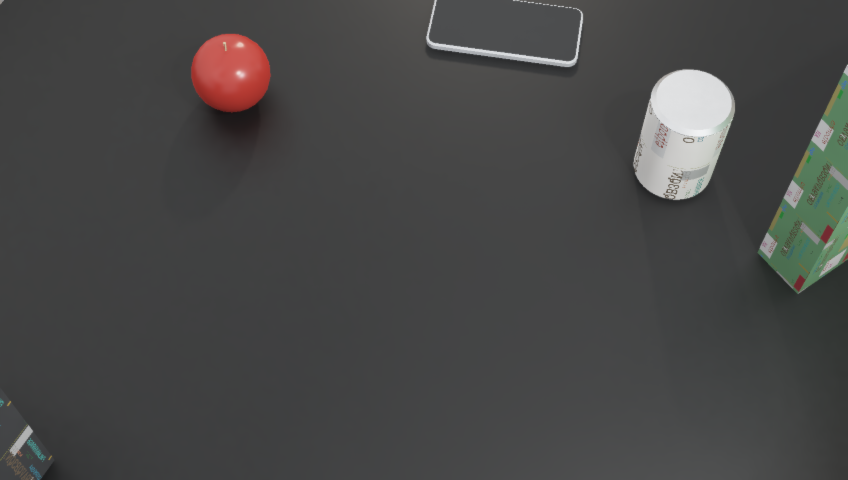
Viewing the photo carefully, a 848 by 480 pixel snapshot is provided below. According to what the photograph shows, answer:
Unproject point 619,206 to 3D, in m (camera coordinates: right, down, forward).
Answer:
(0.184, -0.032, 1.129)

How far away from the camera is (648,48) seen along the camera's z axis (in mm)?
1226

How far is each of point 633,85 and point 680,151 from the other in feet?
0.526

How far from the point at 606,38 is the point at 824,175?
0.342 m

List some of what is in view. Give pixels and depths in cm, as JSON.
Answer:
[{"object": "phone", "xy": [507, 30], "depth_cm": 122.8}]

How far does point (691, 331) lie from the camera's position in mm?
1062

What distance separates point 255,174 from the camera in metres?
1.147

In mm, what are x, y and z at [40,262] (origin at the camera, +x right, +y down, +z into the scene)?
(-351, 21, 1098)

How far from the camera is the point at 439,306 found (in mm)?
1075

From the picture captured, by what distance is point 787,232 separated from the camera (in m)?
1.044

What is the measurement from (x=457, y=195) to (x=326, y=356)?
20.4 cm

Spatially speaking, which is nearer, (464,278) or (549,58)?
(464,278)

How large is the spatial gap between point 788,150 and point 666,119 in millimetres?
184

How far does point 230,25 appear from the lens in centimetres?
124.1

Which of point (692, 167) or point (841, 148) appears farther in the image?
point (692, 167)

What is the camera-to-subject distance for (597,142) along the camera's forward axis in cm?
116.6

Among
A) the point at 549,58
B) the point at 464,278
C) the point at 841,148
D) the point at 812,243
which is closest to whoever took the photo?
the point at 841,148

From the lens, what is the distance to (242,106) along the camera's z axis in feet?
3.788
